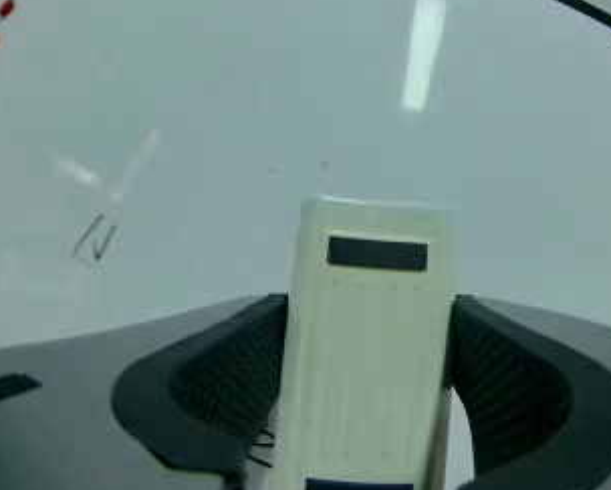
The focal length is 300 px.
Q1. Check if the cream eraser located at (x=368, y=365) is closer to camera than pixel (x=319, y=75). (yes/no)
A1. Yes.

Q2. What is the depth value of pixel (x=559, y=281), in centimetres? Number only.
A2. 13.2

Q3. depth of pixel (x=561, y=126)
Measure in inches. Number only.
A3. 5.4

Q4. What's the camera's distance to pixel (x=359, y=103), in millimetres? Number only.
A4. 162

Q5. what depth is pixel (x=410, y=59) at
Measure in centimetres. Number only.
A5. 16.0

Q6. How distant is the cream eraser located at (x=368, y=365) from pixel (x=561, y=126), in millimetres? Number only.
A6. 180

